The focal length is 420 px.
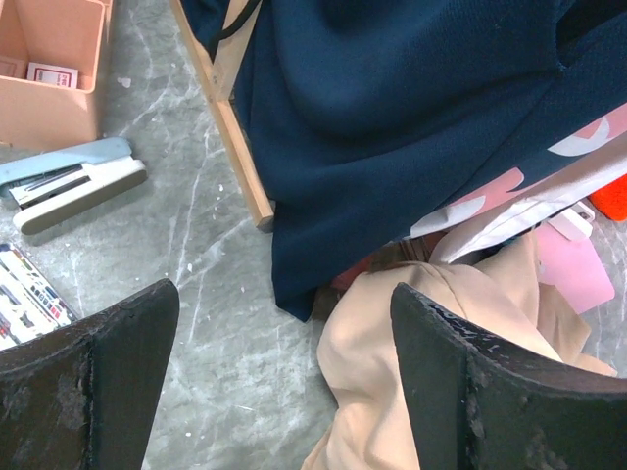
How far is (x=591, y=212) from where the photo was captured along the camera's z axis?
565mm

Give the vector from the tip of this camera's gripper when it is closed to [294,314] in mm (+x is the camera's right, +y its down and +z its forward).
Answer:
(-7, 53, 227)

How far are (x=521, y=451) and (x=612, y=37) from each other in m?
0.136

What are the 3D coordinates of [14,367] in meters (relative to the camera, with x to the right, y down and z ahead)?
(-0.052, 0.023, 0.070)

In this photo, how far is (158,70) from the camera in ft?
1.354

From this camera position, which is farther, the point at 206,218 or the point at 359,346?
the point at 206,218

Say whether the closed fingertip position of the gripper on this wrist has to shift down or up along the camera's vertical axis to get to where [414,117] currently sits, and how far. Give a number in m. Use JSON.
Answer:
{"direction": "up", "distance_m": 0.075}

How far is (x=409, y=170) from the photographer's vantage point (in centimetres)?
21.3

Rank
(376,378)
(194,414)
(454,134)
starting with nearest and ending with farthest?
(454,134)
(376,378)
(194,414)

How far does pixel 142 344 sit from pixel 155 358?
0.012 metres

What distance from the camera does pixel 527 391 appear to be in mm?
59

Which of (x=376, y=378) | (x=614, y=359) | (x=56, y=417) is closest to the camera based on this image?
(x=56, y=417)

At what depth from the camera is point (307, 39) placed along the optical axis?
0.874 feet

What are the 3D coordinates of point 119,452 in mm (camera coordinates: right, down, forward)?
(-47, 53, 99)

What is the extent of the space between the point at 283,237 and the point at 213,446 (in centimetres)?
17.1

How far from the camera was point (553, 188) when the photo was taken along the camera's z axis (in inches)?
9.52

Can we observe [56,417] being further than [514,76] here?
No

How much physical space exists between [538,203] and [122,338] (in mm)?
239

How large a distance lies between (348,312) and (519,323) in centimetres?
11.4

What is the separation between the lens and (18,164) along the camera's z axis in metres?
0.305

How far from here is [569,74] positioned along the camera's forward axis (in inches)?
5.80

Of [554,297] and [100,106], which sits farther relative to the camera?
[554,297]

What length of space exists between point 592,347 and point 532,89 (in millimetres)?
483

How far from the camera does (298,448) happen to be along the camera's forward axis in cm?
34.1

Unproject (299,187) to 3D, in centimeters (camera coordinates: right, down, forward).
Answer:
(-1.1, -3.4, 30.7)

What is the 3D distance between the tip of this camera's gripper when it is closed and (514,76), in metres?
0.115

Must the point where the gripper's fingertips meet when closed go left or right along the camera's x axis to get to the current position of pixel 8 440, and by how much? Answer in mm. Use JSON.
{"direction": "left", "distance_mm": 36}
